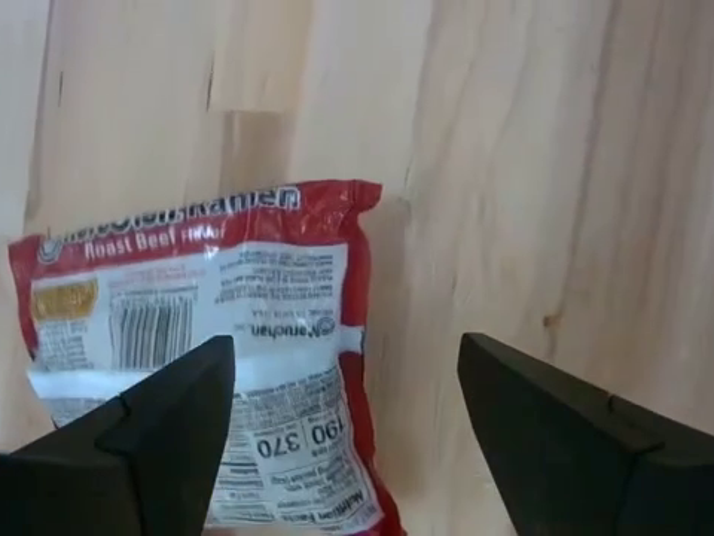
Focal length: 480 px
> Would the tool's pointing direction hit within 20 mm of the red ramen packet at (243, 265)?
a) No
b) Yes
a
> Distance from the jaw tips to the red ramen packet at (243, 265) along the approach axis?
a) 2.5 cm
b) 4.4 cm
b
